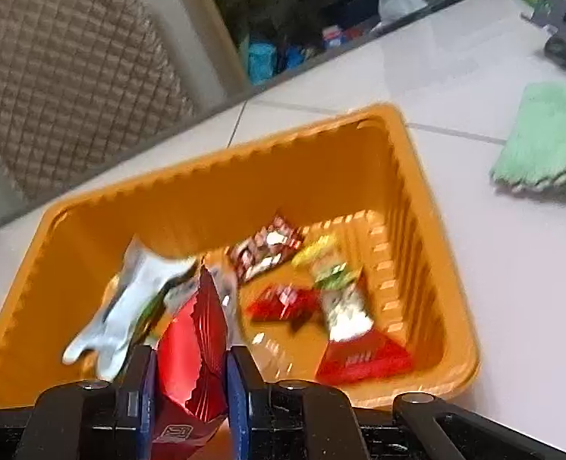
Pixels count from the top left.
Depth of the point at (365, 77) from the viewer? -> 54 centimeters.
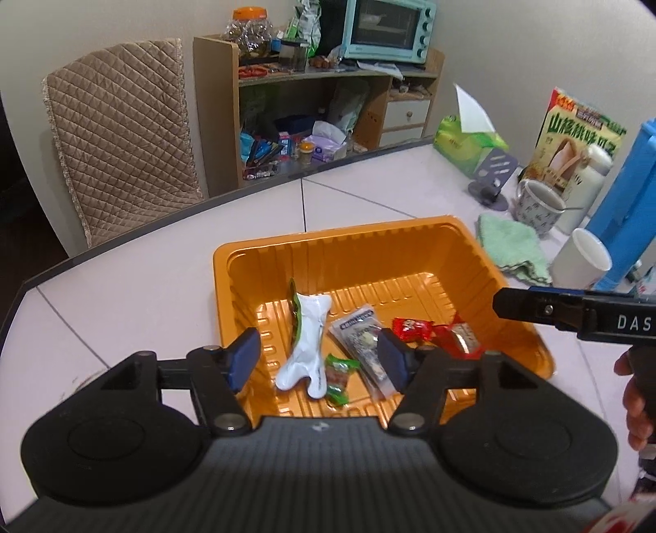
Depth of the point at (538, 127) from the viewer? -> 83 centimeters.
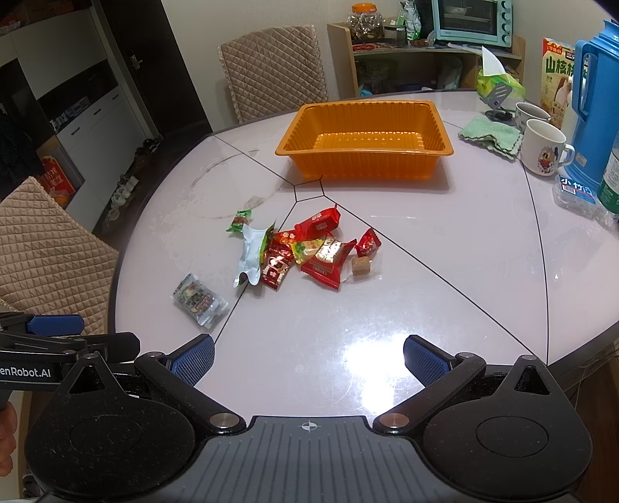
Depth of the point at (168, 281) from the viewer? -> 41 centimeters.
